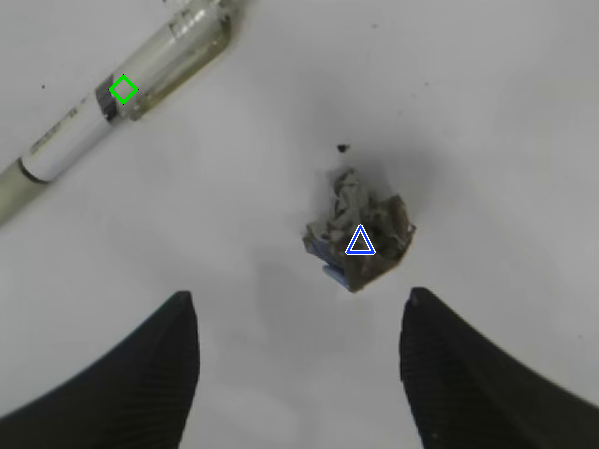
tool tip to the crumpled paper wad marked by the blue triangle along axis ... 22 mm.
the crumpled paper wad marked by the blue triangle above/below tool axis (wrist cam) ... Up 7 mm.
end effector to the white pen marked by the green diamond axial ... 45 mm.
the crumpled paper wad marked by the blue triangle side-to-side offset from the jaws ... Right 20 mm.
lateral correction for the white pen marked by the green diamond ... Left.
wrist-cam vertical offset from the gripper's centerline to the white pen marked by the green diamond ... Up 47 mm.
